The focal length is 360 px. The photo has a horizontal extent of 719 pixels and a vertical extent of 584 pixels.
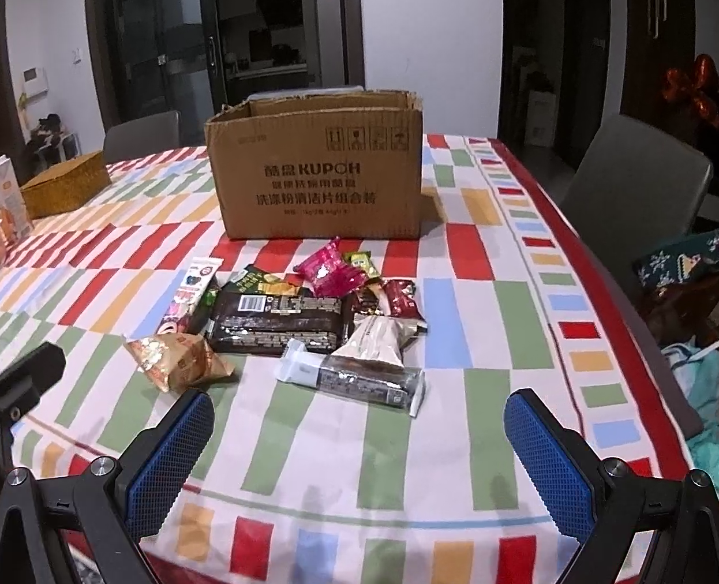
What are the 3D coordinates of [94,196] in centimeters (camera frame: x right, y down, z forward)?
(-63.1, -22.4, 65.5)

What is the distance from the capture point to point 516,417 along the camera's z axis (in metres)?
0.099

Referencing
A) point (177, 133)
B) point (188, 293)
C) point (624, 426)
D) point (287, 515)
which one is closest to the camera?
point (287, 515)

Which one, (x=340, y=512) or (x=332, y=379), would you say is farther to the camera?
(x=332, y=379)

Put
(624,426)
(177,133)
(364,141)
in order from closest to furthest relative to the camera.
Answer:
(624,426)
(364,141)
(177,133)

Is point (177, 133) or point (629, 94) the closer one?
point (177, 133)

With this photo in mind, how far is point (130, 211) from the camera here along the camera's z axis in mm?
543

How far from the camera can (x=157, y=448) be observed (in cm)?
7.2

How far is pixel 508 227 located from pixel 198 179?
563 millimetres

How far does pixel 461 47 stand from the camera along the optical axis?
46.80 inches

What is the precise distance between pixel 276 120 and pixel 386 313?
8.58 inches

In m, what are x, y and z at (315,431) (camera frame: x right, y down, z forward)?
(-0.029, 0.093, 0.224)

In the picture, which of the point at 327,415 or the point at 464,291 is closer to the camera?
the point at 327,415

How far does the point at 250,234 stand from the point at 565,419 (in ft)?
1.247

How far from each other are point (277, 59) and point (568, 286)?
3.899m

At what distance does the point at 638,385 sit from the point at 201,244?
0.502 meters

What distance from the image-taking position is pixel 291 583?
0.143 m

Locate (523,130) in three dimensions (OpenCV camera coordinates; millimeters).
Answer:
(1697, -1661, 3126)

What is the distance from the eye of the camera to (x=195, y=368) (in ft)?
0.776

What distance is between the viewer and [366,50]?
1.257 m

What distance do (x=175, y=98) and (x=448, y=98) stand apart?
1.442 metres

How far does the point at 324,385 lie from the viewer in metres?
0.247

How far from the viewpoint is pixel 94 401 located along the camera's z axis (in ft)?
0.776
